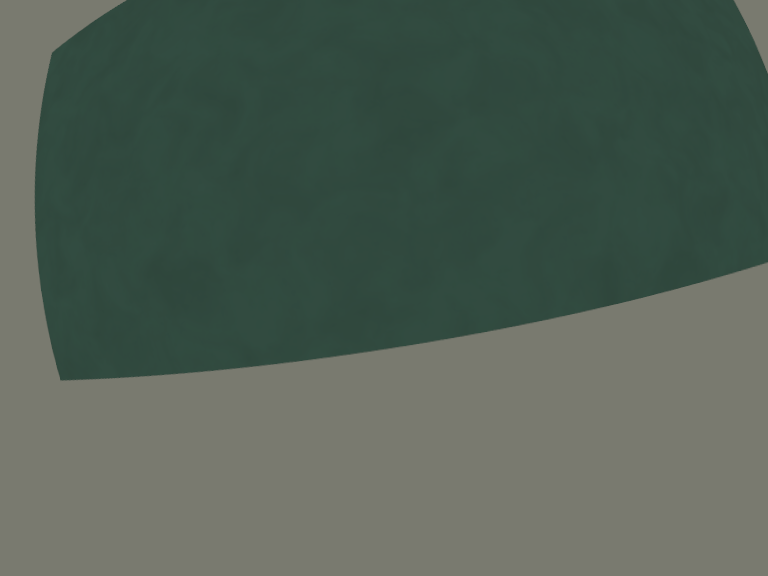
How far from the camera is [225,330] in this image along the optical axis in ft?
5.32

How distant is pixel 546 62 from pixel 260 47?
60.03 inches

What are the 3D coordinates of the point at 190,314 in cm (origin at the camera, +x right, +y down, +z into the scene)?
(-100.2, 13.7, 162.2)

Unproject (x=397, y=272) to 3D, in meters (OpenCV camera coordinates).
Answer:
(0.061, -0.070, 1.573)

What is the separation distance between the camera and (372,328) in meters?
1.60

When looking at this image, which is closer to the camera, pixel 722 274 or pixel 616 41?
pixel 616 41

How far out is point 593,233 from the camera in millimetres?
1527

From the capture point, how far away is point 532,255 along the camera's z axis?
1547mm

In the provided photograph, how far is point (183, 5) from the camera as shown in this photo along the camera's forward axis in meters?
1.46

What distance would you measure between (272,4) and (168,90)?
76.9cm

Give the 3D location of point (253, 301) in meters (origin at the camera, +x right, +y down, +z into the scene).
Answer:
(-0.627, 0.065, 1.604)

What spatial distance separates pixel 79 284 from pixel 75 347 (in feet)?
1.44

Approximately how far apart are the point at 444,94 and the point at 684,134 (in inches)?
61.40

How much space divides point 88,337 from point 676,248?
3612 mm

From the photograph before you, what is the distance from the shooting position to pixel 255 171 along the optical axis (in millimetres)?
1549

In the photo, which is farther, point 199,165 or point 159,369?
point 159,369

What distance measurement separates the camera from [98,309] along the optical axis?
5.388ft

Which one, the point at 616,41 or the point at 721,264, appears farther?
the point at 721,264

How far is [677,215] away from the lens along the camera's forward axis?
4.905 ft

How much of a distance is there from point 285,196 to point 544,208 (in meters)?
1.23

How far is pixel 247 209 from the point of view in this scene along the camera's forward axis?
5.138ft
